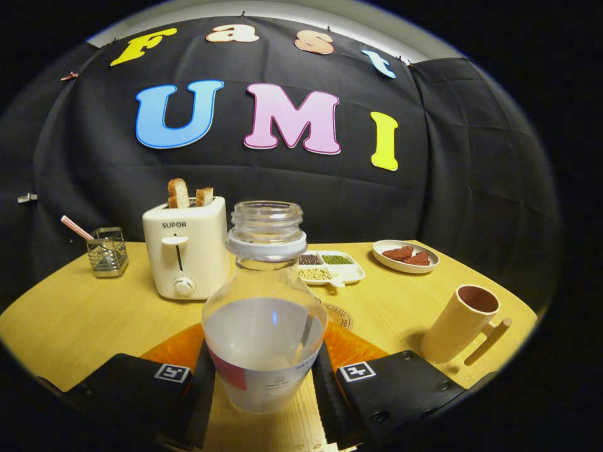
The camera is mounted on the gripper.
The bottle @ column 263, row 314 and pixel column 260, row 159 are 0.61 meters apart.
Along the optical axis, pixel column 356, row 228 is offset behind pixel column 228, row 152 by 0.24 meters.
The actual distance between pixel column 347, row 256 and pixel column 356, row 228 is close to 0.34 meters.
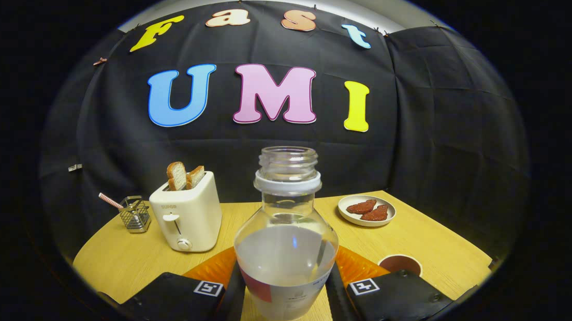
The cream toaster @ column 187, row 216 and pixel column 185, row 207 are 0.02 meters apart.
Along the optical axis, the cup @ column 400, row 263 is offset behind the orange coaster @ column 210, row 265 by 0.08 meters.
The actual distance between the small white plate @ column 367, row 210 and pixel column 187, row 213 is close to 0.50 meters.
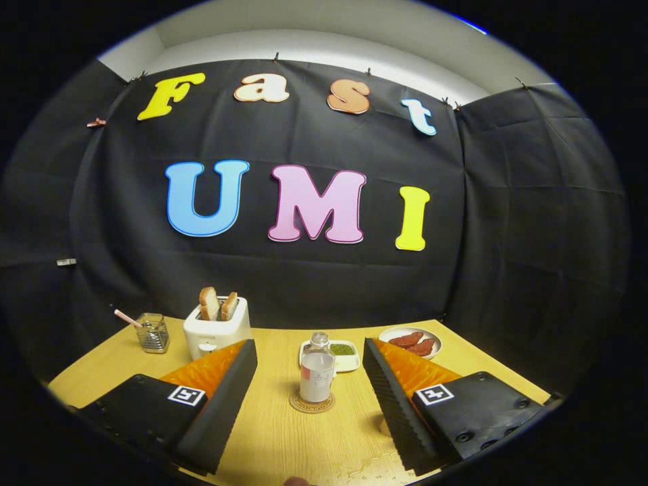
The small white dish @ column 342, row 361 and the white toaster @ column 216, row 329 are 0.32 meters apart.
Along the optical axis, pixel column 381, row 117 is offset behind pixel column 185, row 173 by 0.21 meters.
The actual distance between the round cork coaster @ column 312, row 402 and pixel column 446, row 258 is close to 0.93 meters.
